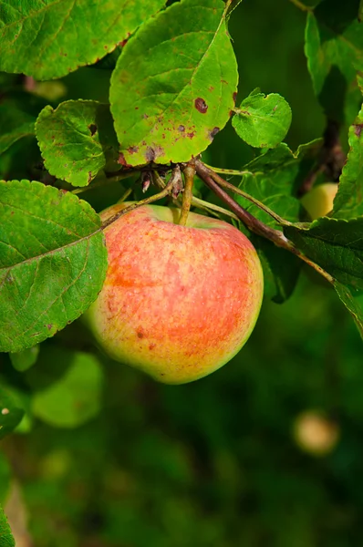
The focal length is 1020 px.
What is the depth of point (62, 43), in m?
0.39
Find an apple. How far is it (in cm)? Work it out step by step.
Pixel: (174, 293)
Opposite edges: (174, 209), (176, 382)
Size in the image = sqrt((176 - 174)^2 + (382 - 209)^2) = 173 px
True size ≈ 7.1 cm
Distance from the camera = focal length * true size / size in the image = 1020 * 7.1 / 173 = 41.9 cm
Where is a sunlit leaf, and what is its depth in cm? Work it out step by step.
Pixel: (77, 139)
Opposite edges: (69, 100), (85, 185)
Size in the image = sqrt((85 - 69)^2 + (185 - 100)^2) = 86 px
True size ≈ 3.4 cm
Distance from the camera = focal length * true size / size in the image = 1020 * 3.4 / 86 = 40.3 cm
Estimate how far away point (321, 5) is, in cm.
49.8
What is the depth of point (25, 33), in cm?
39.3
